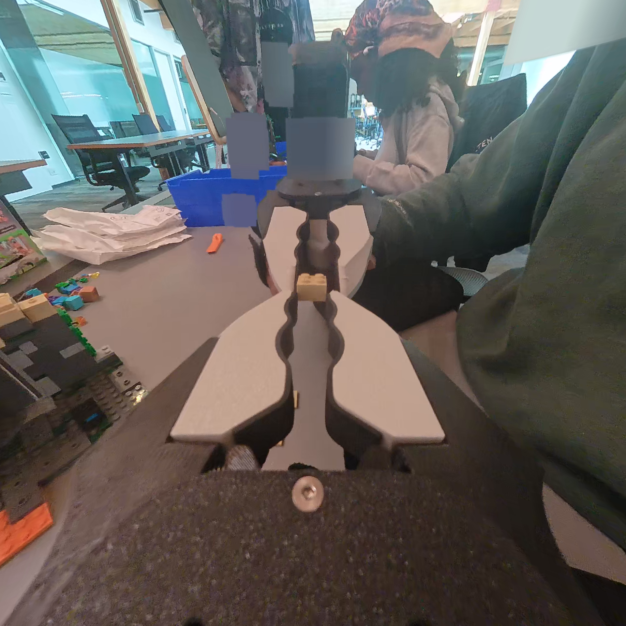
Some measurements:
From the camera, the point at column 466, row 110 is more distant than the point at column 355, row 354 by 70.1 centimetres.
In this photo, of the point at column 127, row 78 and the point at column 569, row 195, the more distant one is the point at column 127, row 78.
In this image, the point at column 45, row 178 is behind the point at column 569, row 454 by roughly 428.5 centimetres.
